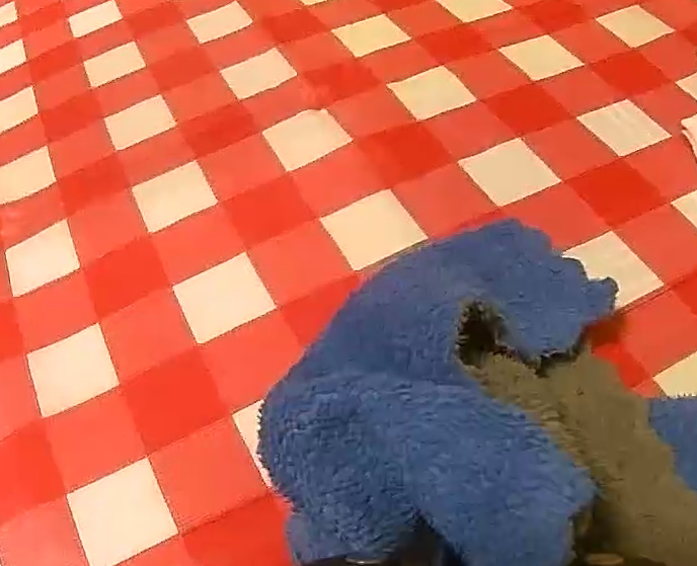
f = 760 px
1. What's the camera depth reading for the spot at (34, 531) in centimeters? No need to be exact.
20 cm
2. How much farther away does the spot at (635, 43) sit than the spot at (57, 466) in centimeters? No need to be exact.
10 cm
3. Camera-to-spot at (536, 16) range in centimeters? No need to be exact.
33 cm
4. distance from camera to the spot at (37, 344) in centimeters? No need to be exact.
24 cm
